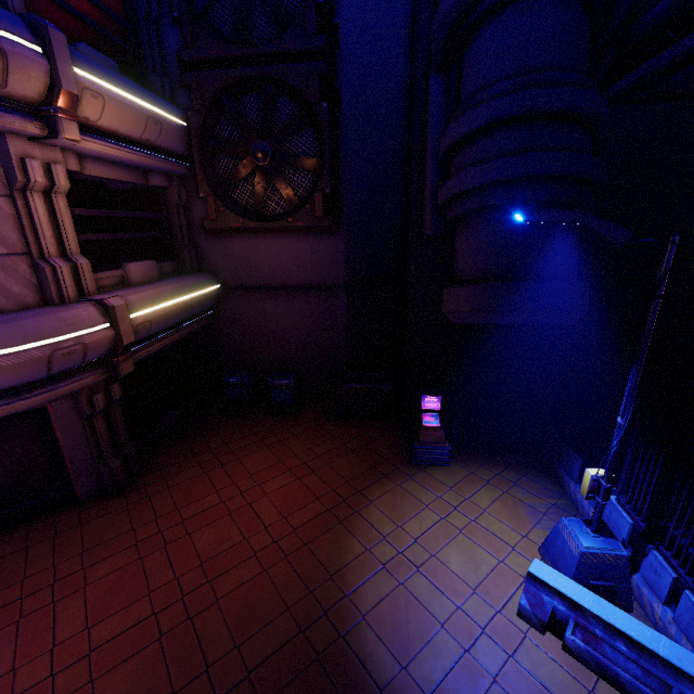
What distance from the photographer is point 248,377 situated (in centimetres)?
1219

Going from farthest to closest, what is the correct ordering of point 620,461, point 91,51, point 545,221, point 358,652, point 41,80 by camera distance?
point 620,461, point 91,51, point 41,80, point 358,652, point 545,221

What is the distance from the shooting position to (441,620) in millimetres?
5562

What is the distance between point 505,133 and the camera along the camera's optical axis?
5.82m

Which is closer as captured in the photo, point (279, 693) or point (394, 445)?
point (279, 693)

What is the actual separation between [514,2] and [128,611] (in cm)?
1202

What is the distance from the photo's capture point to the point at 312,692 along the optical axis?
474 cm

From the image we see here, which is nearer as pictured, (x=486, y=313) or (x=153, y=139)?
(x=486, y=313)

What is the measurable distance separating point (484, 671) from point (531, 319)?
5.32 metres

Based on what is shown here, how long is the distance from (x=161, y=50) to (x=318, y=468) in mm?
12648

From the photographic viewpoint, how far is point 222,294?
12195 millimetres

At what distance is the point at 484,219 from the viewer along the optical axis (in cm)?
626

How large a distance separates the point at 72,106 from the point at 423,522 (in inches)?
416

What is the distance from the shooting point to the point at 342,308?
11.9 metres

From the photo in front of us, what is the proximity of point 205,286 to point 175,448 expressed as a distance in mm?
5010

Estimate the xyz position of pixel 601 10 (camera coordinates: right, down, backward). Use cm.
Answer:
(432, -572, -589)

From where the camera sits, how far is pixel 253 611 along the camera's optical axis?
5.77 metres

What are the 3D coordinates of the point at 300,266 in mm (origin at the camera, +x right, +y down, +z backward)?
(-1534, -2688, -11547)

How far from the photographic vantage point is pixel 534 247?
5.91 m

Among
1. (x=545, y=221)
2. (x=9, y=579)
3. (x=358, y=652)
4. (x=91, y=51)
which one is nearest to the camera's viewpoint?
(x=545, y=221)

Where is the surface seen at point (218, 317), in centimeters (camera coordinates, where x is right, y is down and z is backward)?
(-463, -107, -1249)

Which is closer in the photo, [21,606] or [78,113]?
[21,606]

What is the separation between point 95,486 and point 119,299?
4536 mm
